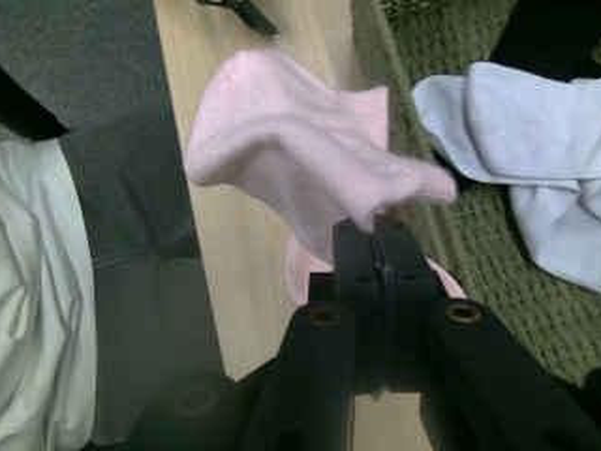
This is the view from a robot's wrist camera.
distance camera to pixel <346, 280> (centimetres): 8.1
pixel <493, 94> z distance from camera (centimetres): 29.6
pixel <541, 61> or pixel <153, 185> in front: pixel <541, 61>
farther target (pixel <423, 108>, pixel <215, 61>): pixel <215, 61>
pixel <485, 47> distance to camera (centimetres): 34.5
